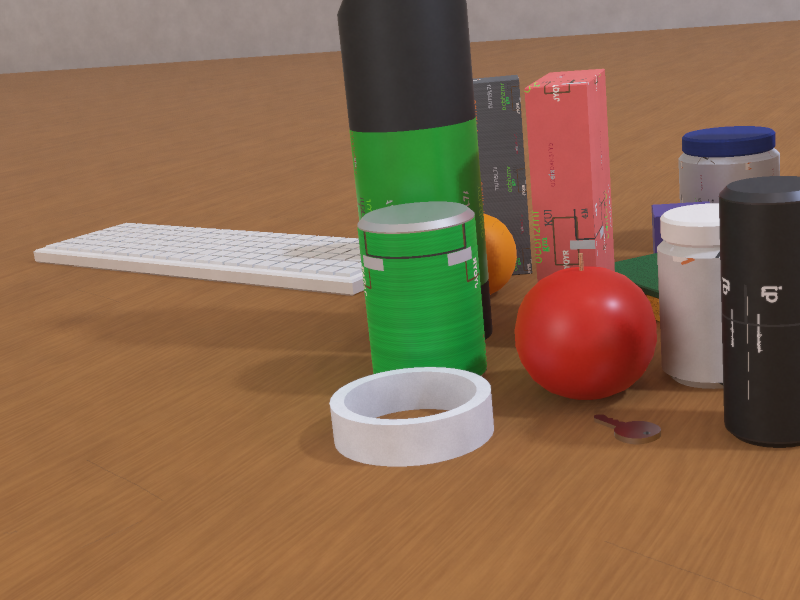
Operator: Find how much deeper the keyboard at [218, 256] is than the key at [631, 430] in this image.
Robot: About 0.46 m
Operator: Estimate how far from the lens the point at [753, 152] is.
Robot: About 0.96 m
Operator: Is the point at [408, 390] farther from the camera than the point at [674, 58], or is it the other way around?
Robot: The point at [674, 58]
Operator: Let me know the depth of the can at [423, 287].
Robot: About 0.70 m
Operator: Which is nearer to the camera, would you say: the point at [414, 276] or the point at [66, 67]?
Robot: The point at [414, 276]
